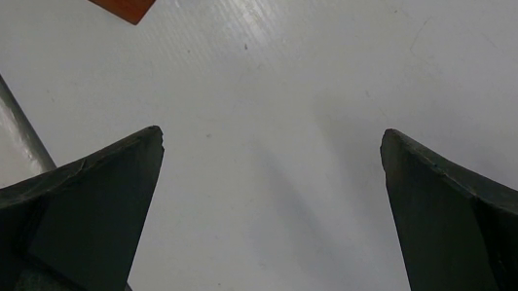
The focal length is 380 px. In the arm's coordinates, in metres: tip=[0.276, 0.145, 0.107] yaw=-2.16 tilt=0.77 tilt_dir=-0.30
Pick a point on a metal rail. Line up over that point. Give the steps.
Metal rail: pixel (4, 111)
Where the gripper would land: (317, 97)
Offset right in the image ≈ -0.260 m
Offset up in the image ≈ -0.022 m
Image right, in the arm's axes = (cos(yaw), sin(yaw)) = (cos(-2.16), sin(-2.16)) = (-0.556, -0.831)
Image up, in the arm's axes = (-sin(yaw), cos(yaw)) = (0.831, -0.556)
Move = offset right × image right + offset up × image up = -0.260 × (-0.556, -0.831) + (-0.022) × (0.831, -0.556) = (0.126, 0.228) m
Goal = tip + move = (0.276, 0.145) + (0.126, 0.228) = (0.402, 0.373) m
Distance to move = √(0.126² + 0.228²) = 0.260 m
Lined up already (within 0.02 m)? 0.260 ≥ 0.02, so no
